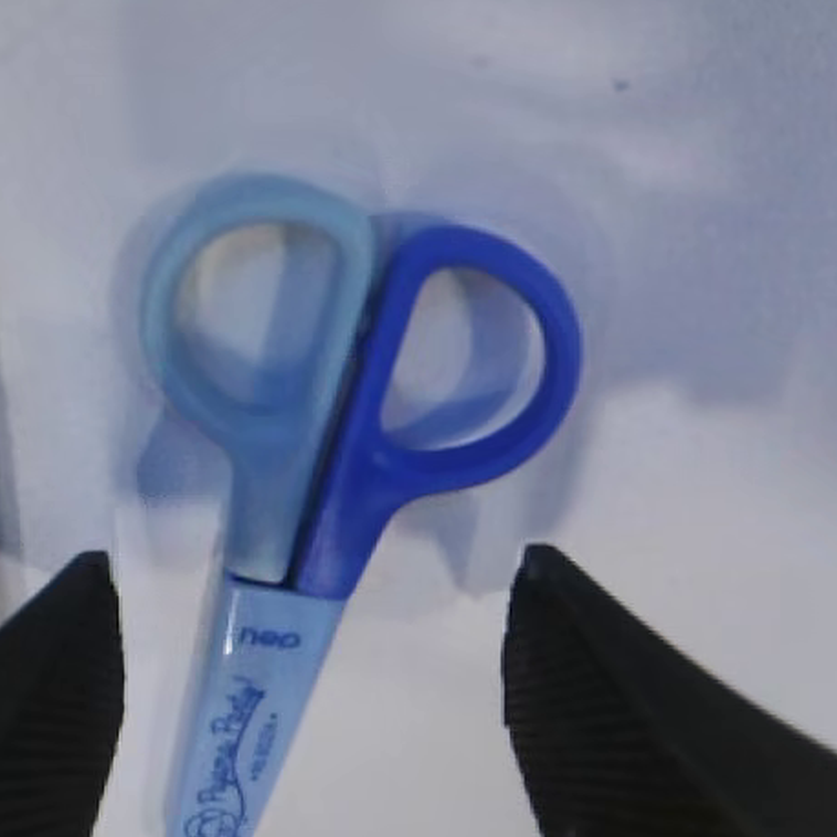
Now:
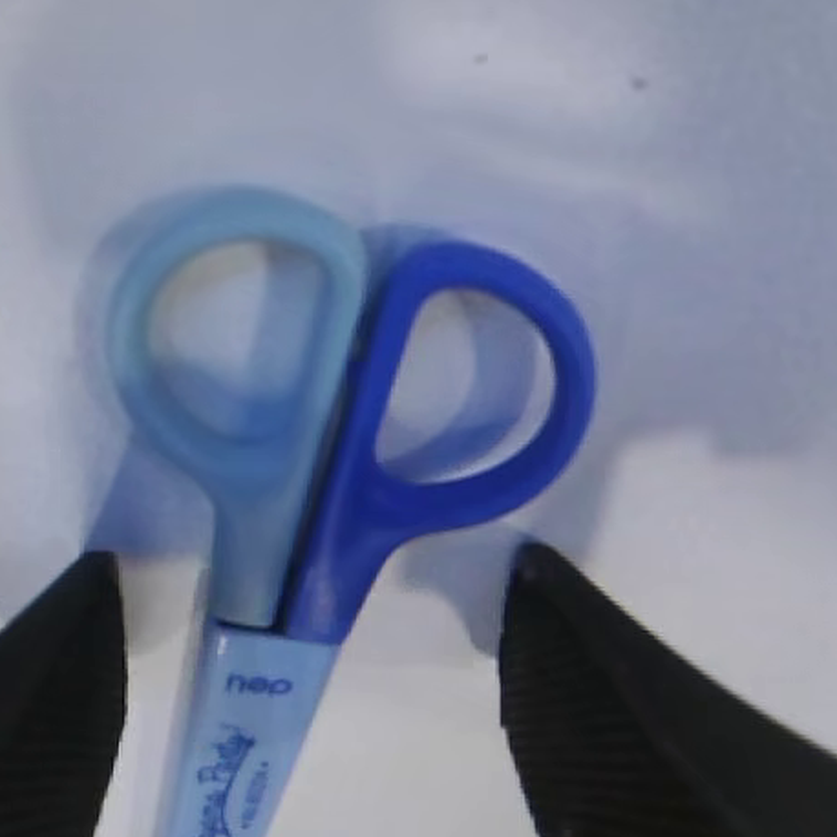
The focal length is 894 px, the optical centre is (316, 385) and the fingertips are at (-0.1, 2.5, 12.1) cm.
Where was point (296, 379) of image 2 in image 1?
[309, 351]
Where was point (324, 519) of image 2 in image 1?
[332, 483]
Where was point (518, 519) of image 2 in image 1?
[510, 481]
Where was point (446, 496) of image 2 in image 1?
[445, 462]
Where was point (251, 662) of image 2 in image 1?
[262, 616]
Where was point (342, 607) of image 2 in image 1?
[348, 565]
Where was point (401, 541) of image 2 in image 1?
[403, 503]
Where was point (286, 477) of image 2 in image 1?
[297, 443]
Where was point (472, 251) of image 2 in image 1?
[471, 235]
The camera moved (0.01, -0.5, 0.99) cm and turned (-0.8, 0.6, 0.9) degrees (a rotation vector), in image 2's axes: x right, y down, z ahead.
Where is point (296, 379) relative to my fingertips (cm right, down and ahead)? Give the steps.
In image 1: (309, 351)
Lens distortion: small
With the camera's turn undone = (309, 351) rotated by (0.8, -0.6, -0.9) degrees = (299, 339)
Disparity in y = 339 - 379 = -40 px
Pixels from centre = 339 - 385 = -46 px
Depth = (focal length · move down - pixels from centre · move ahead) / disparity = (894 · (-0.5) - (-46) · 0.99) / (-40) = (-447 - (-45.54)) / (-40) = -401.46 / (-40) = 10.0 cm
Right of the camera = (x - centre x) · depth / focal length = (296 - 316) · 10.0 / 894 = -0.2 cm
Down from the camera = (y - centre y) · depth / focal length = (379 - 385) · 10.0 / 894 = -0.1 cm
Offset = (right, down, depth) - fingertips = (-0.2, -0.1, 10.0) - (-0.1, 2.5, 12.1) = (-0.1, -2.6, -2.1) cm
If I closed now, would that point be between the fingertips? no
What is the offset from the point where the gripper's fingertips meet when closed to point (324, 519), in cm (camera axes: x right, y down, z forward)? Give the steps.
In image 1: (332, 483)
Lens distortion: small
With the camera's turn undone = (332, 483) rotated by (0.8, -0.6, -0.9) degrees = (324, 470)
Disparity in y = 470 - 519 = -49 px
Pixels from centre = 470 - 385 = 85 px
Depth = (focal length · move down - pixels from centre · move ahead) / disparity = (894 · (-0.5) - 85 · 0.99) / (-49) = (-447 - 84.15) / (-49) = -531.15 / (-49) = 10.8 cm
Right of the camera = (x - centre x) · depth / focal length = (324 - 316) · 10.8 / 894 = 0.1 cm
Down from the camera = (y - centre y) · depth / focal length = (519 - 385) · 10.8 / 894 = 1.6 cm
Offset = (right, down, depth) - fingertips = (0.1, 1.6, 10.8) - (-0.1, 2.5, 12.1) = (0.2, -0.9, -1.3) cm
If I closed now, would that point be between the fingertips? maybe
